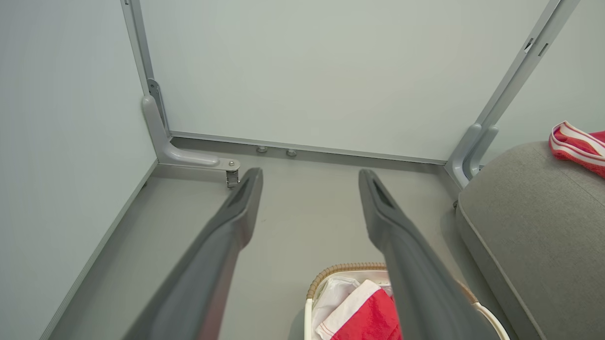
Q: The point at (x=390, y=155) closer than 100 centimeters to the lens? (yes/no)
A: Yes.
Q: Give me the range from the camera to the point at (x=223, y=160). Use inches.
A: It's roughly 28.4 inches from the lens.
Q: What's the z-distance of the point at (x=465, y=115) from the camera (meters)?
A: It's 0.747 meters away.
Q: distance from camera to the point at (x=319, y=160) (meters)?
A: About 0.908 meters.
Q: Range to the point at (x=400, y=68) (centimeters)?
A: I'd estimate 66.3 centimeters.
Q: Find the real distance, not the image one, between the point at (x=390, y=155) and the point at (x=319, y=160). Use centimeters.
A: My estimate is 25.3 centimeters.
